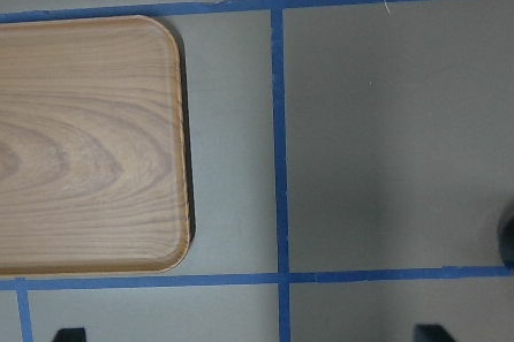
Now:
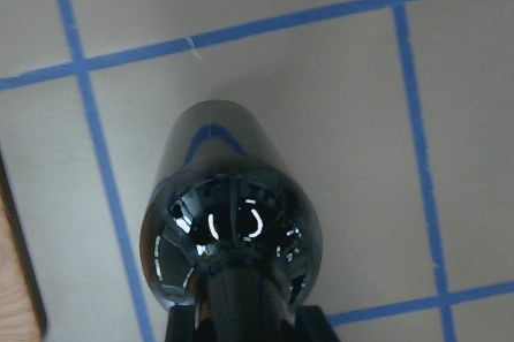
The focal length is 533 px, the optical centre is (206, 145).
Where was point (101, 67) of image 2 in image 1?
[296, 6]
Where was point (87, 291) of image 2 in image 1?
[237, 211]
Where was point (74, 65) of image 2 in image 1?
[271, 0]
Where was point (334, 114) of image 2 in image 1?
[499, 84]
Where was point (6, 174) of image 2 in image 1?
[186, 91]
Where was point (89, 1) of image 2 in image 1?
out of view
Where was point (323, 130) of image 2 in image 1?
[486, 98]
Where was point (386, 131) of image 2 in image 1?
out of view
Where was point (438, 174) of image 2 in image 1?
out of view
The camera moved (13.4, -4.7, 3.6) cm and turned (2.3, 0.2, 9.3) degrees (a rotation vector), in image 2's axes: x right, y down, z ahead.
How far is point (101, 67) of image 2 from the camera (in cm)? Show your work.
Match in image 1: (296, 6)
Lens distortion: small
Without the rotation = (296, 6) rotated by (-2.3, -0.2, -9.3) degrees = (272, 16)
Shift in x = 272 - 101 = 171 px
Pixels from centre = 272 - 206 = 66 px
Depth = (focal length × move right - pixels from centre × move ahead) / shift = (533 × 13.4 - 66 × 3.6) / 171 = (7142.2 - 237.6) / 171 = 6904.6 / 171 = 40.4 cm
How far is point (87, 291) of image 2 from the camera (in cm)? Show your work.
Match in image 1: (237, 211)
Lens distortion: small
Without the rotation = (237, 211) rotated by (-2.3, -0.2, -9.3) degrees = (247, 227)
Shift in x = 247 - 87 = 160 px
Pixels from centre = 247 - 206 = 41 px
Depth = (focal length × move right - pixels from centre × move ahead) / shift = (533 × 13.4 - 41 × 3.6) / 160 = (7142.2 - 147.6) / 160 = 6994.6 / 160 = 43.7 cm
